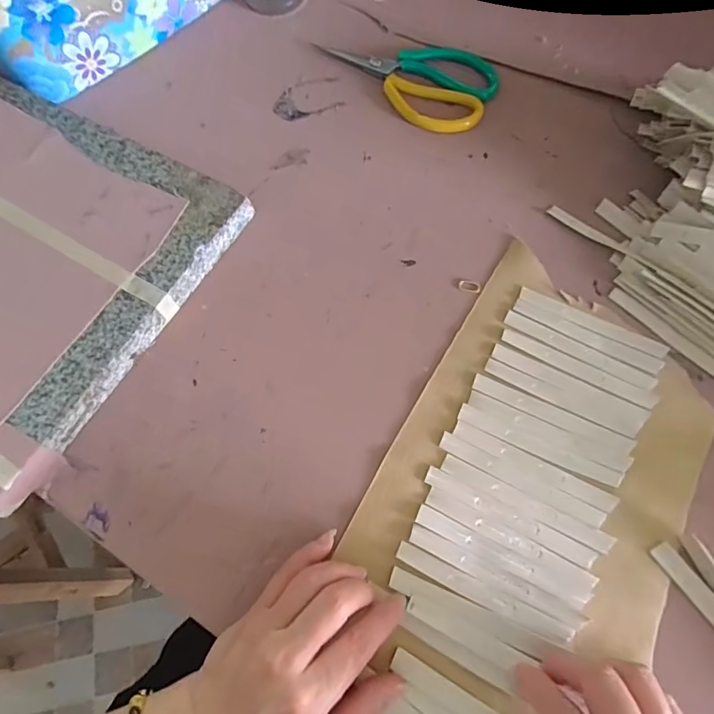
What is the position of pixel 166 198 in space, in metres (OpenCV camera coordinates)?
(-0.161, -0.133, 0.405)

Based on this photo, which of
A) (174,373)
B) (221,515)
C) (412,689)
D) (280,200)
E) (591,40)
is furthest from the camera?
(591,40)

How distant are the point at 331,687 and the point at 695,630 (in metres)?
0.224

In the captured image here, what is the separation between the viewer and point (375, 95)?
18.68 inches

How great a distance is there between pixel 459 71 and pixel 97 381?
434 mm

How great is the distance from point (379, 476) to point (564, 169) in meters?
0.321

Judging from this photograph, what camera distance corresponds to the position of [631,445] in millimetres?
337

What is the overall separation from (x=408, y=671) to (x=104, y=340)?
0.308 meters

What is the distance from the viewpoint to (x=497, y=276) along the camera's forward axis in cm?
39.4

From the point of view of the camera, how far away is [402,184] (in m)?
0.436

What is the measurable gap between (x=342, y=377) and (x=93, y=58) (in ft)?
1.385

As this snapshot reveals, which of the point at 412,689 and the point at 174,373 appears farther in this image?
the point at 174,373

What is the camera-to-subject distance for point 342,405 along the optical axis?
36.1cm

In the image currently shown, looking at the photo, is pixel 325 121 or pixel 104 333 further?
pixel 325 121

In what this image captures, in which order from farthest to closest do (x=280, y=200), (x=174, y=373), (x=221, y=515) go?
(x=280, y=200) → (x=174, y=373) → (x=221, y=515)

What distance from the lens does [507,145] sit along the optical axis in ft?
1.465

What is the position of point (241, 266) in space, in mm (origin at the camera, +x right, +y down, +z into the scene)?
(-98, -77, 408)

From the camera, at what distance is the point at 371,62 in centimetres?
48.9

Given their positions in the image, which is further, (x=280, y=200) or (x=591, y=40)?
(x=591, y=40)

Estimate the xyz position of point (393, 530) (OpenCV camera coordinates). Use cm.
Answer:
(2.5, 11.7, 32.2)

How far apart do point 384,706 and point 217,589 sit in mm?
124

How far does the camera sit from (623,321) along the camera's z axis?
0.376m

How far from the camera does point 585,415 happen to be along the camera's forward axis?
1.143 ft
